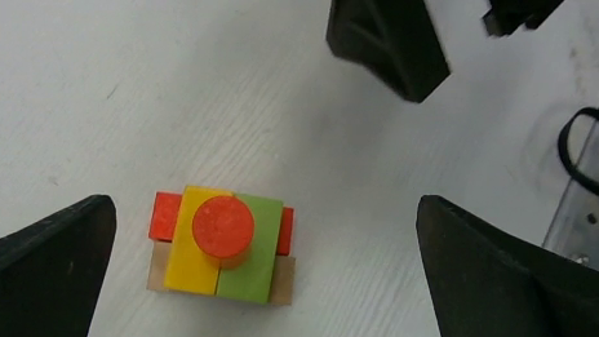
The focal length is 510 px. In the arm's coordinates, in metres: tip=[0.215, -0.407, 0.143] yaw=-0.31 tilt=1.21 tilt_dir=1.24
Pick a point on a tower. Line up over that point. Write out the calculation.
Tower: at (222, 245)
Spot straight below the gripper: (259, 274)
Error right in the image ≈ -0.015 m
Error up in the image ≈ 0.007 m
Image right, in the arm's axes = (cos(yaw), sin(yaw)) = (cos(-0.31), sin(-0.31)) = (0.952, -0.305)
Image up, in the arm's axes = (-sin(yaw), cos(yaw)) = (0.305, 0.952)
Move = error right × image right + error up × image up = -0.015 × (0.952, -0.305) + 0.007 × (0.305, 0.952) = (-0.012, 0.011) m
Target = tip + move = (0.215, -0.407) + (-0.012, 0.011) = (0.203, -0.396) m
Distance to move = √((-0.012)² + 0.011²) = 0.016 m
Lined up before the move (within 0.02 m)? 0.016 < 0.02, so yes
